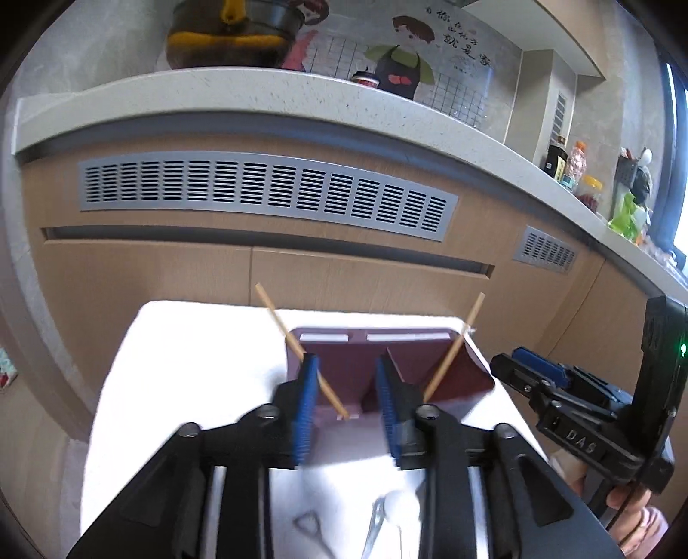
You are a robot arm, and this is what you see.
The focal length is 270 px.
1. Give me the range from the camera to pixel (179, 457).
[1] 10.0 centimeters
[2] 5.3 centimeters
2
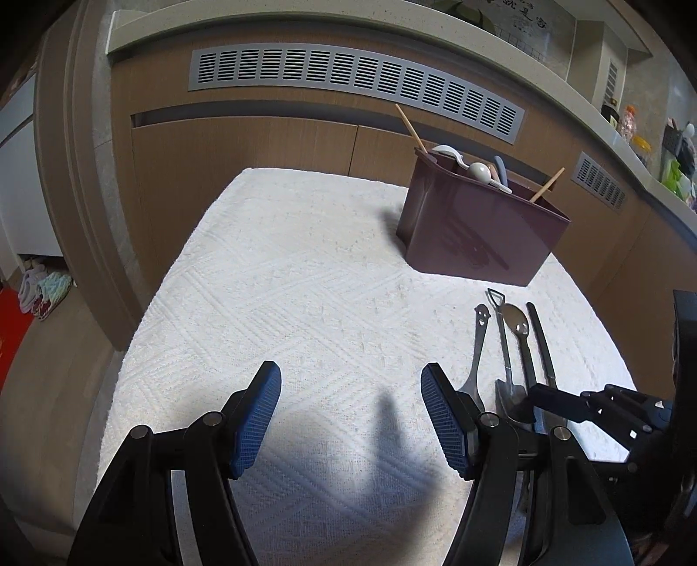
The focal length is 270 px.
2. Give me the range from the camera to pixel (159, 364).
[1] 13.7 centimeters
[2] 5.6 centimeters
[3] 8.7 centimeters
1
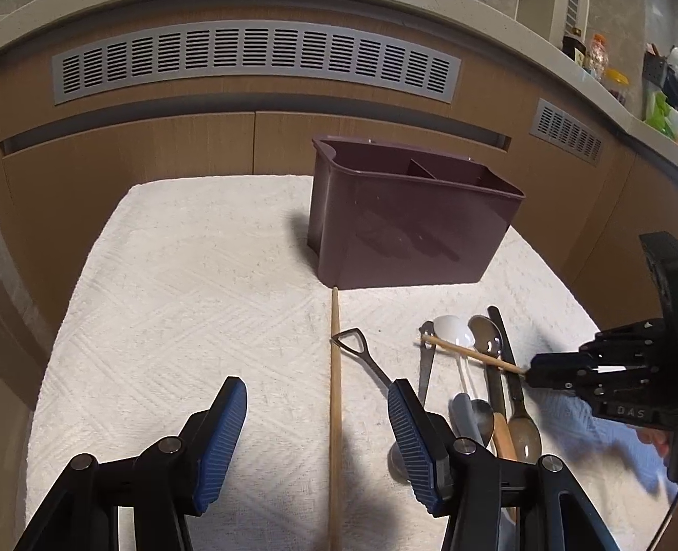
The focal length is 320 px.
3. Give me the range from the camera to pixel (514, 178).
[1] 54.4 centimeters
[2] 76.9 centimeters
1
